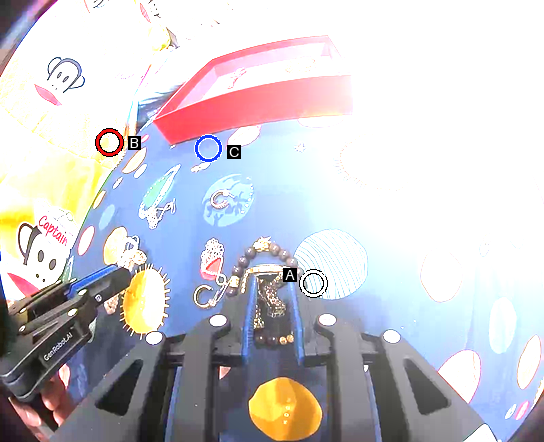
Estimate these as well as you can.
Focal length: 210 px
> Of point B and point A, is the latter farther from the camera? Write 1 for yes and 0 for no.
0
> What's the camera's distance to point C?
22.2 cm
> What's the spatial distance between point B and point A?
52.8 cm
